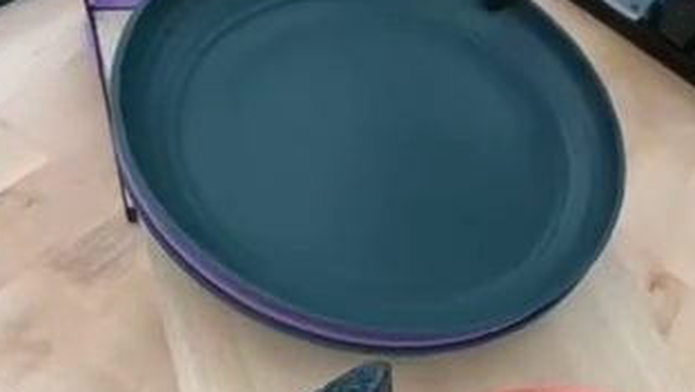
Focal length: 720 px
**The surface at (163,94) is how far from the camera, in cm? Answer in JSON.**
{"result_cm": 28.7}

**Depth to the surface at (633,136), please. (in cm) Answer in JSON.**
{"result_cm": 58.3}

**Camera-to-surface at (223,101) range, in cm? Answer in JSON.**
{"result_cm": 29.5}

